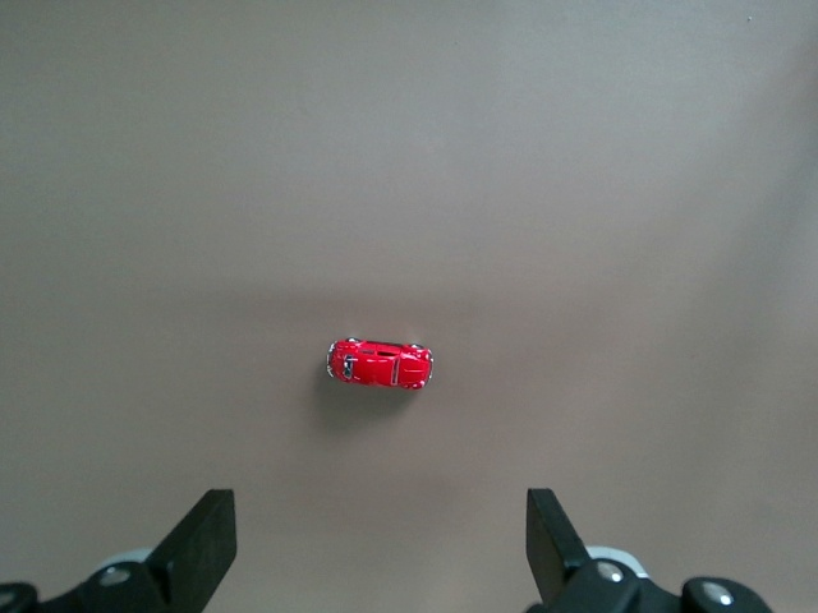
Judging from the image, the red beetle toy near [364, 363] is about 11.2 cm long.
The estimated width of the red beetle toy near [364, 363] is 4.4 cm.
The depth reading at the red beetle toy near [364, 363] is 51.4 cm.
